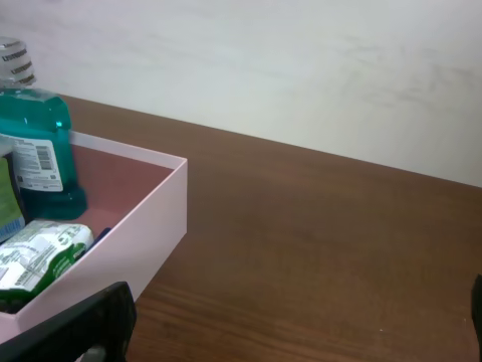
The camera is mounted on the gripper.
How far apart are the fingertips and the blue bottle at (22, 114) (centimetres)? Answer in JSON.

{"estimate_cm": 31.1}

